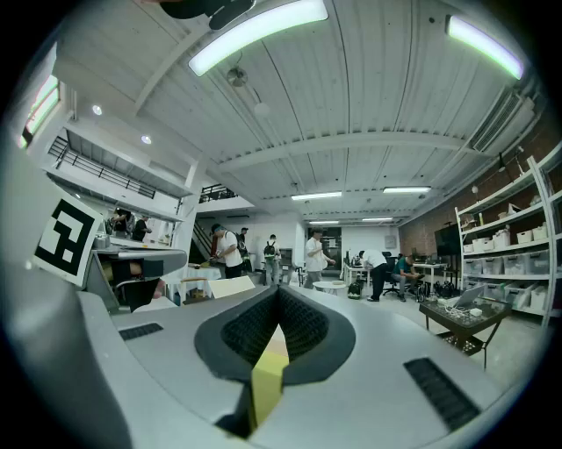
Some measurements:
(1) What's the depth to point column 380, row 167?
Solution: Along the camera's viewing axis, point column 380, row 167 is 230.6 cm out.
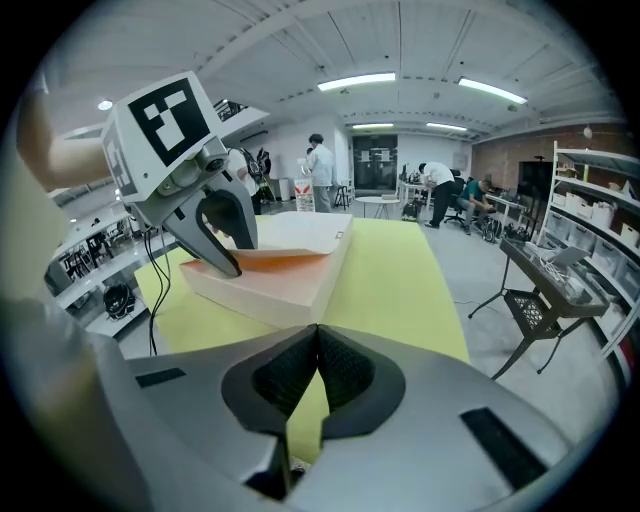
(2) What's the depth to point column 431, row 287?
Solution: Along the camera's viewing axis, point column 431, row 287 is 21.7 cm out.
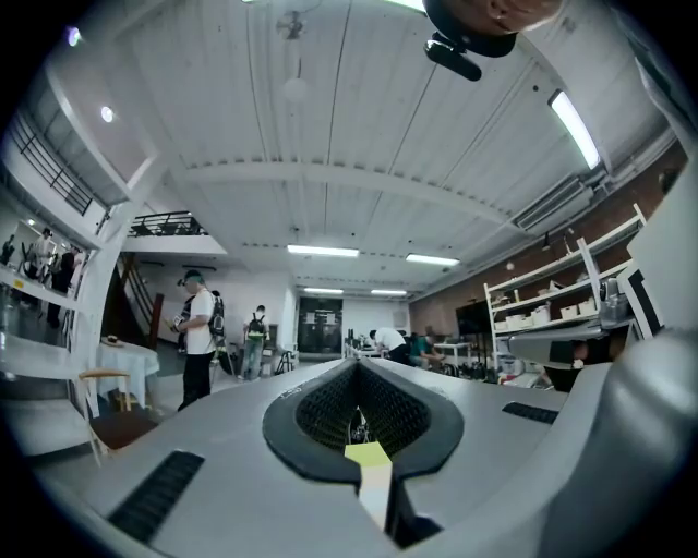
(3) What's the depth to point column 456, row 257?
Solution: Along the camera's viewing axis, point column 456, row 257 is 382.7 cm out.
